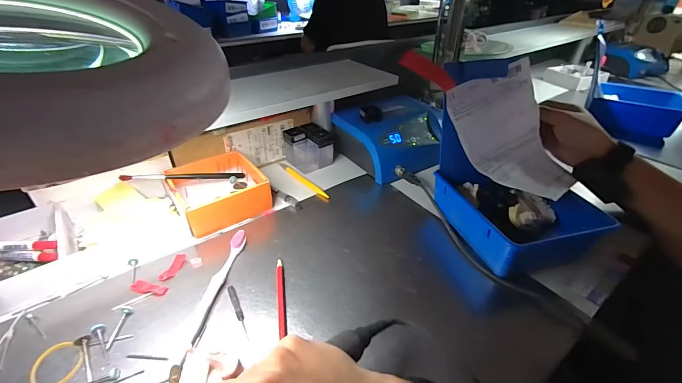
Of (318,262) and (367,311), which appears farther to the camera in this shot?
(318,262)

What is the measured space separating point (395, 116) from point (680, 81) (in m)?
1.426

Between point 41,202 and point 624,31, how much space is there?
1.940m

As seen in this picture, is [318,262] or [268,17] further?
[268,17]

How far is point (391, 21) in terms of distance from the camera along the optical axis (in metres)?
2.196

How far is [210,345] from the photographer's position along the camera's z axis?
0.310m

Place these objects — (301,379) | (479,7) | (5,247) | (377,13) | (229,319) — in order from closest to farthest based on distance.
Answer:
(301,379), (229,319), (5,247), (377,13), (479,7)

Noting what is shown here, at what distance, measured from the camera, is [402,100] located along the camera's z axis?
680 millimetres

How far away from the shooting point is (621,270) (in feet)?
1.294

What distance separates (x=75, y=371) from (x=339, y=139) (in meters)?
0.488

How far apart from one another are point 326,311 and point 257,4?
6.130 ft

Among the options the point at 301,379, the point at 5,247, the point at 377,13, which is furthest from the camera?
the point at 377,13

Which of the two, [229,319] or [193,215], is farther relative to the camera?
[193,215]

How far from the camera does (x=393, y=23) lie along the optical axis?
218.4 centimetres

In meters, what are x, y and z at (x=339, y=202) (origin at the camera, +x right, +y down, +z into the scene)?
(-0.003, 0.017, 0.513)

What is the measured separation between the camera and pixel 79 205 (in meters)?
0.461

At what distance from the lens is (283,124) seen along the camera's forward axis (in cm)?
57.9

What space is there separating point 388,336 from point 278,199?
0.278 m

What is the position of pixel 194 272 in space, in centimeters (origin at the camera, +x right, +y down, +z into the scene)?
(-17.9, 9.9, 39.4)

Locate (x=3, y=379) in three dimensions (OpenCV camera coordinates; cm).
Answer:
(-30.9, 17.2, 29.5)

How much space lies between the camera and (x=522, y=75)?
45.9 centimetres

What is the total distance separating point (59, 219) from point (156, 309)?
0.647ft

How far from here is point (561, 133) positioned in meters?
0.504
